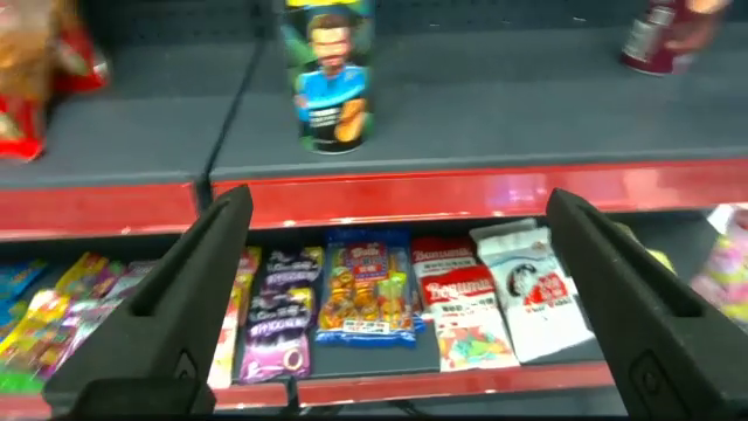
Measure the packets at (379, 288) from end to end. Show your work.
Real span ~ 16.2 cm
Opposite edges: (324, 288), (415, 288)
Span in the image = 415 - 324 = 91 px
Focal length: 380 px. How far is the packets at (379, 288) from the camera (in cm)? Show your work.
Depth = focal length * real span / span in the image = 380 * 16.2 / 91 = 67.6 cm
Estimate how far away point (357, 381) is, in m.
0.601
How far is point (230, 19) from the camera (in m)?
0.508
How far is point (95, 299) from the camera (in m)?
0.703
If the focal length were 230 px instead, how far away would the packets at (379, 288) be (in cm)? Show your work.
Depth = focal length * real span / span in the image = 230 * 16.2 / 91 = 40.9 cm
